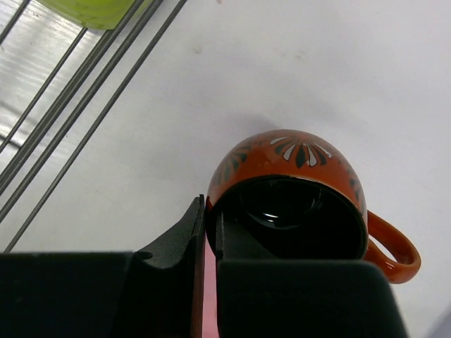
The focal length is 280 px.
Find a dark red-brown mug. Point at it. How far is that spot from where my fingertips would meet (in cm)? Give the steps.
Where the fingertips would meet: at (213, 203), depth ≈ 14.9 cm
Dark red-brown mug: at (290, 169), depth ≈ 11.2 cm
Ahead = object depth - fingertip depth = 11.2 - 14.9 = -3.7 cm
Right of the fingertips ≈ 3.3 cm
Down from the fingertips ≈ -1.8 cm
Straight-line distance = √(ahead² + right² + down²) = √((-3.7)² + 3.3² + (-1.8)²) = 5.3 cm
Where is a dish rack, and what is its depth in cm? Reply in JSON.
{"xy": [22, 149], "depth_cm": 20.2}
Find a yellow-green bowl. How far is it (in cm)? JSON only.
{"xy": [97, 14], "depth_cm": 15.5}
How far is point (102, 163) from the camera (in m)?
0.22
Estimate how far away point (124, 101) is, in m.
0.21
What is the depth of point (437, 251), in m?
0.42
